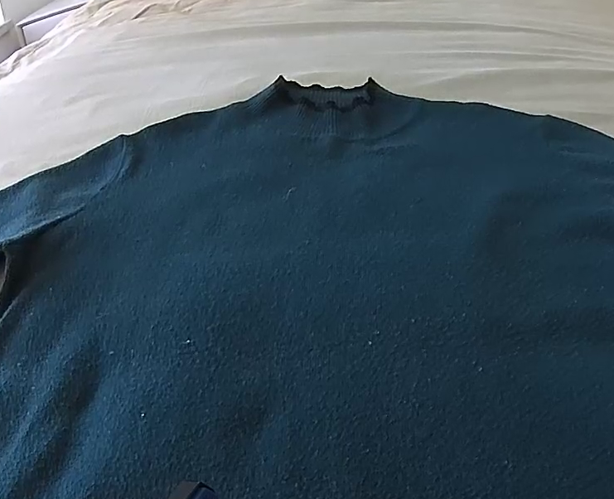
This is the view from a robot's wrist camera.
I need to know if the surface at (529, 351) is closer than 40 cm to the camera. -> Yep
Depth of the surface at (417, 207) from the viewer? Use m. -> 0.323 m
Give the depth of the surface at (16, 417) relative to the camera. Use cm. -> 23.8 cm
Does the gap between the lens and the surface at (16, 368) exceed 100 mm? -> Yep
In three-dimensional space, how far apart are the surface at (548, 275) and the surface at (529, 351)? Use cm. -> 5.8 cm
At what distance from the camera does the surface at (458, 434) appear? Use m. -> 0.200 m
